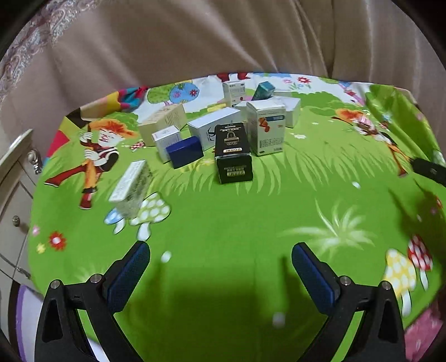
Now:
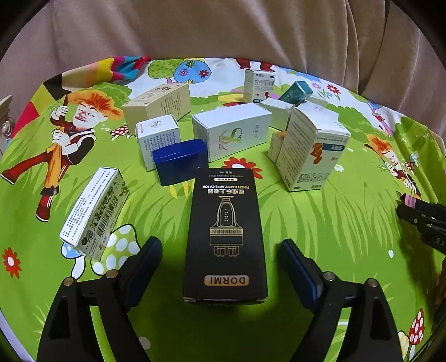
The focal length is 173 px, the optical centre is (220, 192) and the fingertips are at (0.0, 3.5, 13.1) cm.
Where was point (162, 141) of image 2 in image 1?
[171, 141]
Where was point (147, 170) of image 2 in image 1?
[163, 162]
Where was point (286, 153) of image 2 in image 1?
[250, 131]
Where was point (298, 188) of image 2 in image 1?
[264, 152]
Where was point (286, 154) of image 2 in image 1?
[250, 133]
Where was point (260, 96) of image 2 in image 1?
[237, 101]
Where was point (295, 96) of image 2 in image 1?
[261, 94]
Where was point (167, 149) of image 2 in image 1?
[175, 145]
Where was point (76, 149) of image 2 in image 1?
[105, 161]
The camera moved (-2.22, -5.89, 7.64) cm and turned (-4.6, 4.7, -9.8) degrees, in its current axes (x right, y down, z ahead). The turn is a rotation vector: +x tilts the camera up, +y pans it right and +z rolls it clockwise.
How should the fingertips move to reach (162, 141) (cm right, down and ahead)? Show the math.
In image 1: (171, 141)
Lens distortion: too large to triangulate
Depth by eye ≈ 14.9 cm
Right of the camera ≈ -5.3 cm
Down from the camera ≈ -4.7 cm
From the fingertips = (right, down, depth) − fingertips = (-5.3, -4.7, 14.9) − (0.0, 3.5, 13.1) = (-5.3, -8.2, 1.8) cm
If I closed now, would that point be between the fingertips? no
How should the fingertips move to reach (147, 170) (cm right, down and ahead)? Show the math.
In image 1: (163, 162)
Lens distortion: small
Corrected for the turn = (163, 162) rotated by (4.6, -4.7, 9.8) degrees = (153, 135)
Shift in y = 135 − 170 = -35 px
Pixels from centre = 135 − 192 = -57 px
Depth = (focal length × move down − pixels from centre × move ahead) ÷ shift = (173 × (-5.89) − (-57) × 7.64) ÷ (-35) = (-1018.97 − (-435.48)) ÷ (-35) = -583.49 ÷ (-35) = 16.7 cm
Right of the camera ≈ -7.6 cm
Down from the camera ≈ -2.3 cm
From the fingertips = (right, down, depth) − fingertips = (-7.6, -2.3, 16.7) − (0.0, 3.5, 13.1) = (-7.6, -5.8, 3.6) cm
If I closed now, would that point be between the fingertips? no
